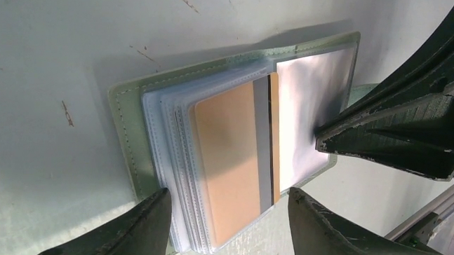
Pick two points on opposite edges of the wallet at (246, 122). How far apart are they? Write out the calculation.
Real size: about 9.5 cm
Edge pixels: (231, 56), (268, 211)
Size in the image = sqrt((268 - 231)^2 + (211 - 56)^2) = 159 px
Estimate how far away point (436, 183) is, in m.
0.449
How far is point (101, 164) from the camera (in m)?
0.133
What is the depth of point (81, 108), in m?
0.120
